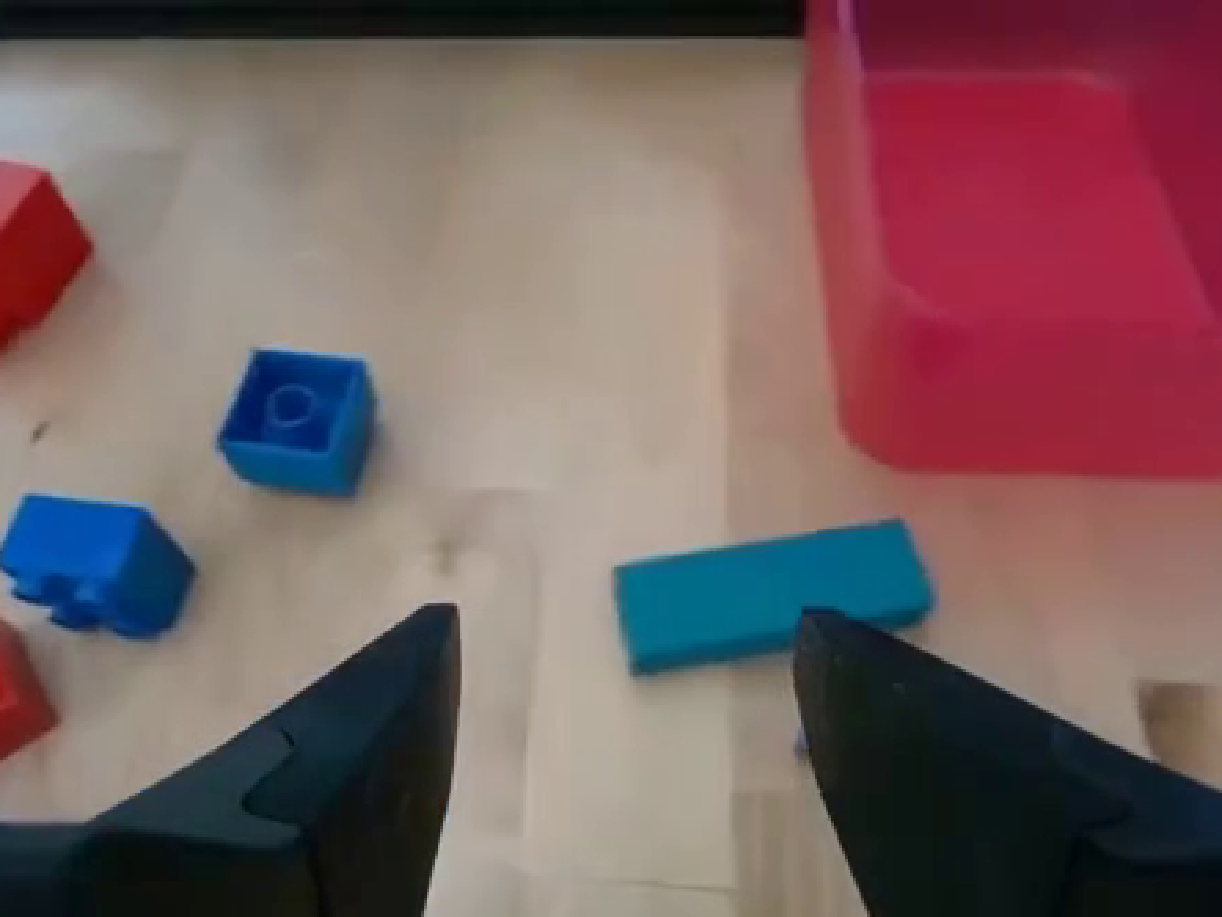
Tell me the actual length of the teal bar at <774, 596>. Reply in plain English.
About 73 mm.
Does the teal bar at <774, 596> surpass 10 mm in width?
Yes.
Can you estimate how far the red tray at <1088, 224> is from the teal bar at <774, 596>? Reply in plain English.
Looks like 176 mm.
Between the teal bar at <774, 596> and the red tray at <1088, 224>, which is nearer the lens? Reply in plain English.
It looks like the teal bar is nearer.
